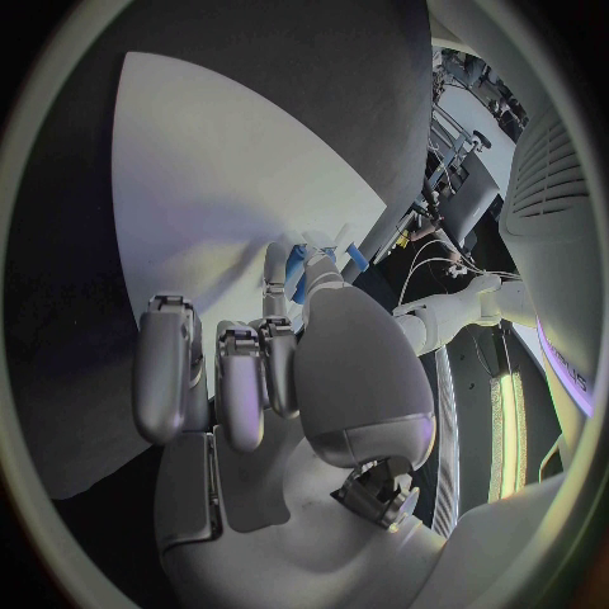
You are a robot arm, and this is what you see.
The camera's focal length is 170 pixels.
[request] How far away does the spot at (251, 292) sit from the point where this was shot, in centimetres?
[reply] 16.3 cm.
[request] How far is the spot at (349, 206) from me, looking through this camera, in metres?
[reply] 0.186 m.
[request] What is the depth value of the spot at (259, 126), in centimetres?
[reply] 6.2 cm.
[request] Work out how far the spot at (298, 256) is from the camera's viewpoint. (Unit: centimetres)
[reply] 13.9 cm.
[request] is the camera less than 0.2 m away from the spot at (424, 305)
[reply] No.
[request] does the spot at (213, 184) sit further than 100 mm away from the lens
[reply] No.
